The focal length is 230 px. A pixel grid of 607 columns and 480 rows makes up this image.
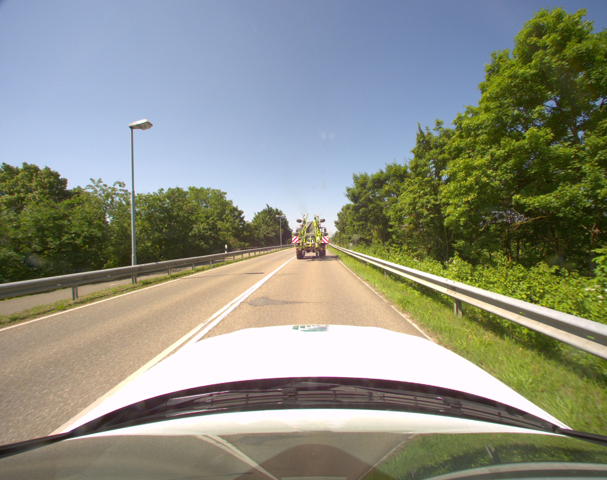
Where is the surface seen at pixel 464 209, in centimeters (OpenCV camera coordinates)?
(576, -105, 833)

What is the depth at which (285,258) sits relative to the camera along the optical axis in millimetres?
19073

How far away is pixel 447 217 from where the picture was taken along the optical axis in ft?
26.3

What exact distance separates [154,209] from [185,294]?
15.5 meters

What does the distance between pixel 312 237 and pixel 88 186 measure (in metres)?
13.9

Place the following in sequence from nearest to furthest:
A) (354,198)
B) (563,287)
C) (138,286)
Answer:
(563,287), (138,286), (354,198)

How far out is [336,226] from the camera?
1823 inches

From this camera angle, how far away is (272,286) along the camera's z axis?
296 inches

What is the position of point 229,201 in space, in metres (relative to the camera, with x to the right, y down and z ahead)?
(-21.19, -9.88, 61.16)

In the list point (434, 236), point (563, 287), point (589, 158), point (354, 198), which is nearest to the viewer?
point (563, 287)

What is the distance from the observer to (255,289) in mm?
7006

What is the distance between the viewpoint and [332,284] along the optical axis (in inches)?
298

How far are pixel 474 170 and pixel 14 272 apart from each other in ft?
58.3

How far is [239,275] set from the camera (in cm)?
1000

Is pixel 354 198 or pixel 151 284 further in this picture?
pixel 354 198

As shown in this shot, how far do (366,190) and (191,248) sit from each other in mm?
16931

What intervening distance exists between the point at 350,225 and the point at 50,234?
35309 millimetres

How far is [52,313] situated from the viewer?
4.95 metres

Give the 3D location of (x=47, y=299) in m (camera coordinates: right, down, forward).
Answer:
(-8.88, 2.05, 7.74)

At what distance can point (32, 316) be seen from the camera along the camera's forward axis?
4700 millimetres

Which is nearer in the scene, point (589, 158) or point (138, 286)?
point (589, 158)

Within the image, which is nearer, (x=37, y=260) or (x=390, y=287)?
(x=390, y=287)

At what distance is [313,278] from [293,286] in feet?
5.44
